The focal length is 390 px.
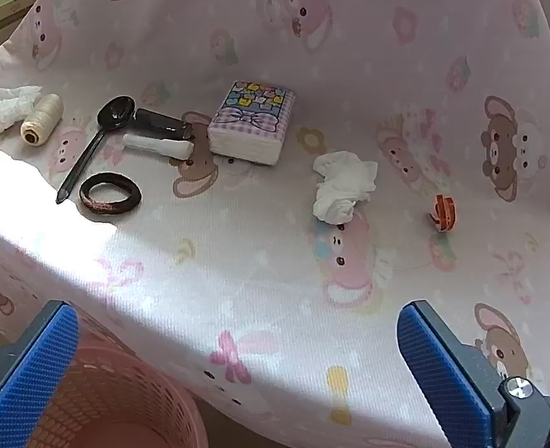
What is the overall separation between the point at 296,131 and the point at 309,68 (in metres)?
0.054

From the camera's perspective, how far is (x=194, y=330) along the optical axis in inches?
7.65

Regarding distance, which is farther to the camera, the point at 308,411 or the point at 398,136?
the point at 398,136

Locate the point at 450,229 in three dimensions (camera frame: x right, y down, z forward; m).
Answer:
(0.130, 0.006, 0.270)

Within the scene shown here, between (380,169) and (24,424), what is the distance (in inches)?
11.37

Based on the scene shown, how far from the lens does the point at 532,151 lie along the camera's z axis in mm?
298

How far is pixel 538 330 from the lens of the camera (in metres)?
0.219

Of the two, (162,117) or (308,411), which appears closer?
(308,411)

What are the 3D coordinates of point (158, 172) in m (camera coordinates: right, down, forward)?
(-0.082, -0.036, 0.268)

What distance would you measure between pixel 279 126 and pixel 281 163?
30 millimetres

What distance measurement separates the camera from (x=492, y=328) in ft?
0.714

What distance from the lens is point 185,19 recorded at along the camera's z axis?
0.990 ft

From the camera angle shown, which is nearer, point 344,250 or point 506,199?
point 344,250

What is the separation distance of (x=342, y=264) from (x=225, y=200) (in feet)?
0.286

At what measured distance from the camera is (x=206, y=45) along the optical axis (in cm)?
31.1

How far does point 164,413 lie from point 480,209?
0.422m

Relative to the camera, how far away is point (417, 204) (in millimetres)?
283

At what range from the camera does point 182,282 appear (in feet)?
0.696

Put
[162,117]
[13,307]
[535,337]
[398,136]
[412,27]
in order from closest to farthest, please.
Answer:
[535,337]
[412,27]
[162,117]
[398,136]
[13,307]

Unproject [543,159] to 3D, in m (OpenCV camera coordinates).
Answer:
(0.249, -0.052, 0.295)

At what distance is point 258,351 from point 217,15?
26.2cm

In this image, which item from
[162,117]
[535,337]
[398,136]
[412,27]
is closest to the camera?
[535,337]

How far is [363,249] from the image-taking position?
24.7 cm
